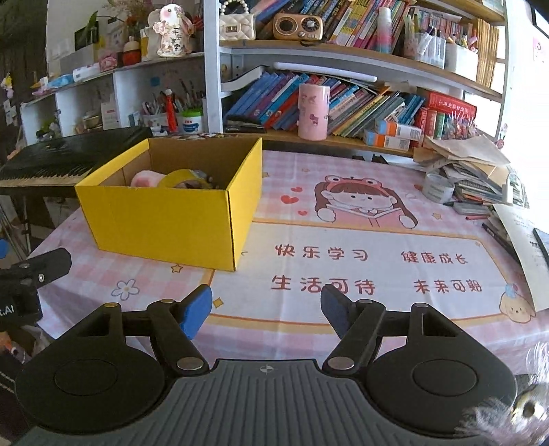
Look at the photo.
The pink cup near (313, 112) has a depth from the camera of sixty-four centimetres.
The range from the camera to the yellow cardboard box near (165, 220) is twenty-nine centimetres.
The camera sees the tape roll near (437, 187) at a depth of forty-eight centimetres.
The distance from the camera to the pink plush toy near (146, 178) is thirty-eight centimetres.
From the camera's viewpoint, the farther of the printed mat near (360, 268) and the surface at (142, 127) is the surface at (142, 127).
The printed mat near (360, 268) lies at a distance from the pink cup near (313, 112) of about forty-eight centimetres.
